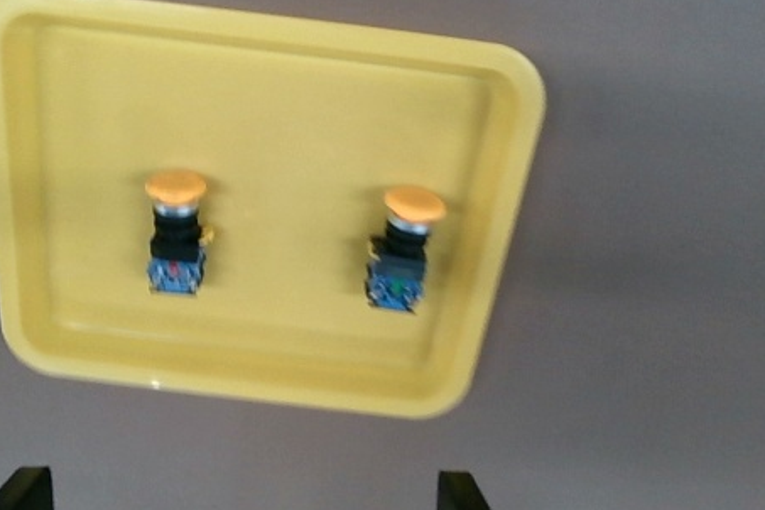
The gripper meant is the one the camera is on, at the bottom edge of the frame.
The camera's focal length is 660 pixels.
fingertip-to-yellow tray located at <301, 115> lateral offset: right: 16mm
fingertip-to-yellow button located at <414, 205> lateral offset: right: 88mm
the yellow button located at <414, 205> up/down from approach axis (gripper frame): up: 58mm
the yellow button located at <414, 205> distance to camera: 413mm
